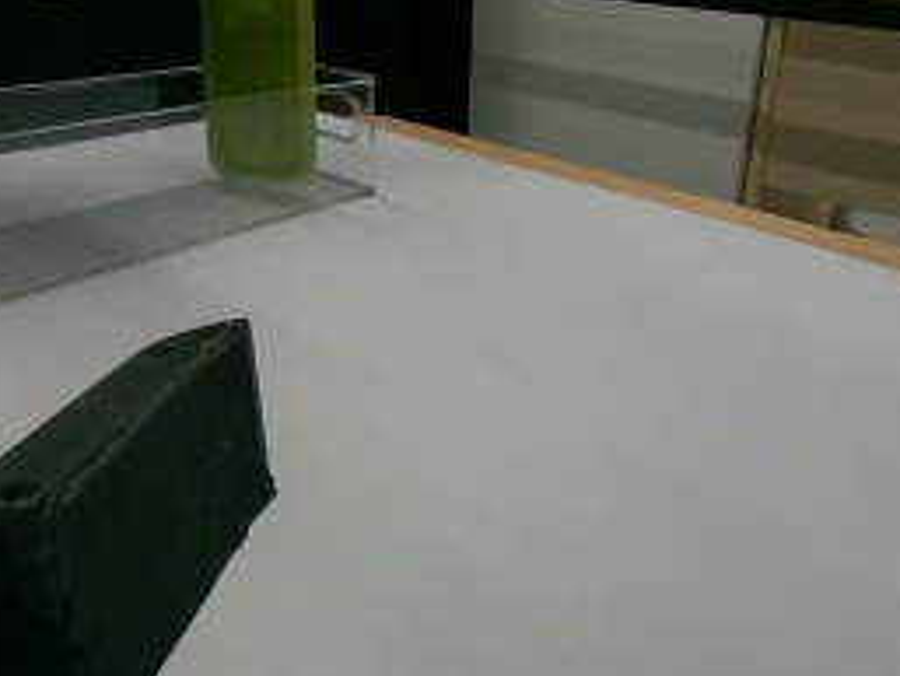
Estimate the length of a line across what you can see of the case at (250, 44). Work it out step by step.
Actual span ~ 6.7 cm
Edges: (205, 47), (313, 42)
Apparent span = sqrt((313 - 205)**2 + (47 - 42)**2) = 108 px
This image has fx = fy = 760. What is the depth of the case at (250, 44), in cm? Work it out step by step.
Depth = focal length * actual span / apparent span = 760 * 6.7 / 108 = 47.1 cm
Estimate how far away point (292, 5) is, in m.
0.445
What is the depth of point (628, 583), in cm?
20.9
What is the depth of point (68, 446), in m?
0.065
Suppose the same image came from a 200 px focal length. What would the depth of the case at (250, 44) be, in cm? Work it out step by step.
Depth = focal length * actual span / apparent span = 200 * 6.7 / 108 = 12.4 cm
